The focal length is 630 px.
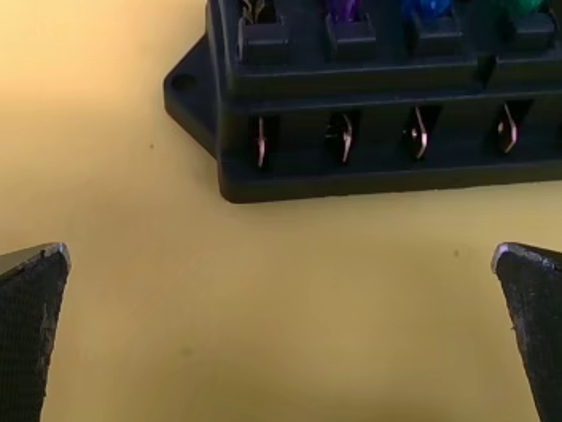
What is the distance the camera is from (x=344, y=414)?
112 mm

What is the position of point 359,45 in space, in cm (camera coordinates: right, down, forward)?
(1.4, -3.0, 11.6)

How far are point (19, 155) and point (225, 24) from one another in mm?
56

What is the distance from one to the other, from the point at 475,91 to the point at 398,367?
0.177 ft

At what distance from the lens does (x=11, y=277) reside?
0.254 ft

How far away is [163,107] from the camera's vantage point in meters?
0.15

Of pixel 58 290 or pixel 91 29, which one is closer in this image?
pixel 58 290

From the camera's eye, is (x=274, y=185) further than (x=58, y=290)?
Yes

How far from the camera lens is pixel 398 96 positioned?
0.12 metres

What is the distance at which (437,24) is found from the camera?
11.8 centimetres

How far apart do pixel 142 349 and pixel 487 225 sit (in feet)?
0.24

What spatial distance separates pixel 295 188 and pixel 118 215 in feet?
0.12

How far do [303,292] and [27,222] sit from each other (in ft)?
0.19

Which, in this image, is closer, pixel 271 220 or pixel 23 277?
pixel 23 277

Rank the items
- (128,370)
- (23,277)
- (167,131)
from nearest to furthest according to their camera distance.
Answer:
(23,277)
(128,370)
(167,131)

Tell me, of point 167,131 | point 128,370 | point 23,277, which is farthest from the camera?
point 167,131

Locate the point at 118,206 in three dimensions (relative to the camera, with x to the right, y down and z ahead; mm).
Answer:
(-35, -1, 134)

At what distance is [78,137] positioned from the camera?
14.3 centimetres

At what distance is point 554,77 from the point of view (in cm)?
12.6

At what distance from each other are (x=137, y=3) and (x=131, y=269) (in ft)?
0.25

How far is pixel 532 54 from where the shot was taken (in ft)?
0.40

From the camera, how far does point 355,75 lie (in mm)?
119

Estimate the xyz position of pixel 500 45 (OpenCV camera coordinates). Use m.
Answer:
(0.040, -0.031, 0.123)
